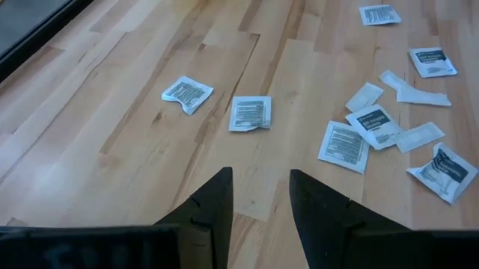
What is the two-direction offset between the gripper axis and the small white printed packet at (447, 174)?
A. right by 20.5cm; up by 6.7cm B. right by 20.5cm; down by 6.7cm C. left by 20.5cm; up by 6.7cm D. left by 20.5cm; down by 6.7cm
B. right by 20.5cm; down by 6.7cm
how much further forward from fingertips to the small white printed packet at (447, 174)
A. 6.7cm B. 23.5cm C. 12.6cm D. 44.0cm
C. 12.6cm
